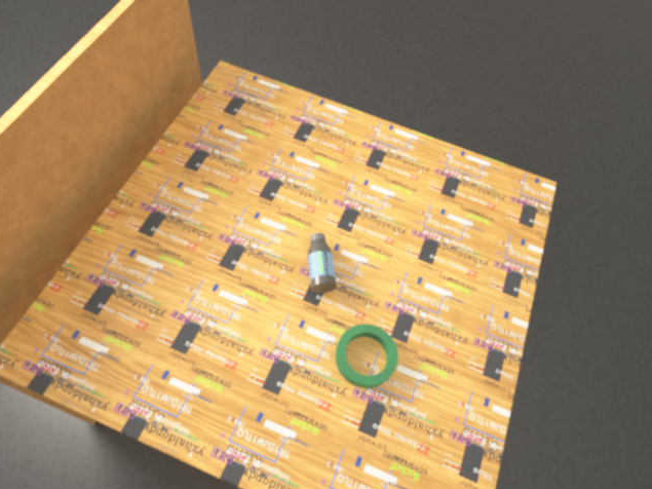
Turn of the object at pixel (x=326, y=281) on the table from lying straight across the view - 83°
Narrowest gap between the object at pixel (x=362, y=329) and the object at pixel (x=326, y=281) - 80 millimetres
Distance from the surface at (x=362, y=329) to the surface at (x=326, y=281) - 107 millimetres
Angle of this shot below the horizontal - 61°
